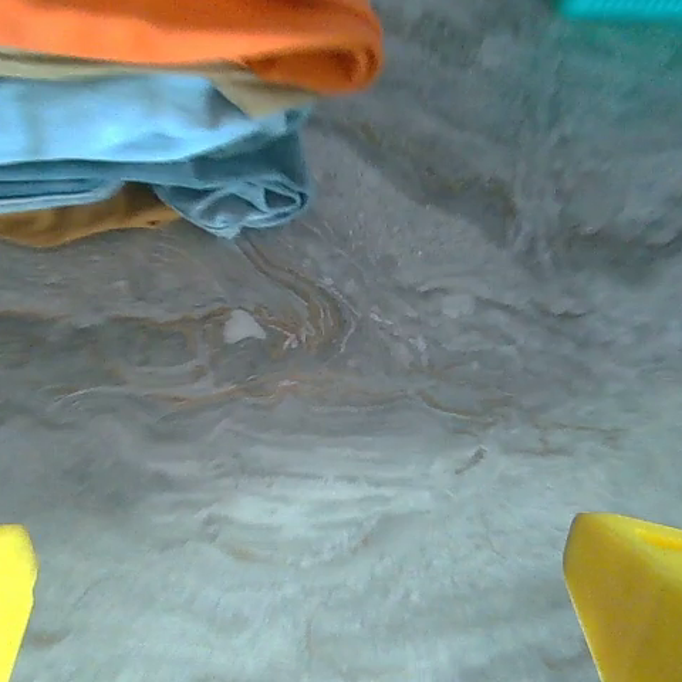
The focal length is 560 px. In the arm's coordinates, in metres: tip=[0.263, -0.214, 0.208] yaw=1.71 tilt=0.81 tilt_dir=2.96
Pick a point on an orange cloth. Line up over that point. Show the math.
Orange cloth: pixel (318, 46)
Going straight down, the gripper lands at: (171, 531)
Error right in the image ≈ 0.029 m
Error up in the image ≈ 0.170 m
Image right, in the arm's axes = (cos(yaw), sin(yaw)) = (cos(1.71), sin(1.71)) = (-0.139, 0.990)
Image up, in the arm's axes = (-sin(yaw), cos(yaw)) = (-0.990, -0.139)
Move = error right * image right + error up * image up = 0.029 * (-0.139, 0.990) + 0.170 * (-0.990, -0.139) = (-0.172, 0.005) m
New position = tip + move = (0.263, -0.214) + (-0.172, 0.005) = (0.091, -0.209) m
Length of the move = sqrt((-0.172)^2 + 0.005^2) = 0.172 m
Already lined up (within 0.02 m)? 0.172 >= 0.02, so no
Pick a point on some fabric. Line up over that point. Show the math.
Fabric: pixel (132, 206)
Going straight down, the gripper lands at: (171, 531)
Error right in the image ≈ -0.031 m
Error up in the image ≈ 0.154 m
Image right, in the arm's axes = (cos(yaw), sin(yaw)) = (cos(1.71), sin(1.71)) = (-0.139, 0.990)
Image up, in the arm's axes = (-sin(yaw), cos(yaw)) = (-0.990, -0.139)
Move = error right * image right + error up * image up = -0.031 * (-0.139, 0.990) + 0.154 * (-0.990, -0.139) = (-0.148, -0.052) m
New position = tip + move = (0.263, -0.214) + (-0.148, -0.052) = (0.115, -0.266) m
Length of the move = sqrt((-0.148)^2 + (-0.052)^2) = 0.157 m
Already lined up (within 0.02 m)? 0.157 >= 0.02, so no
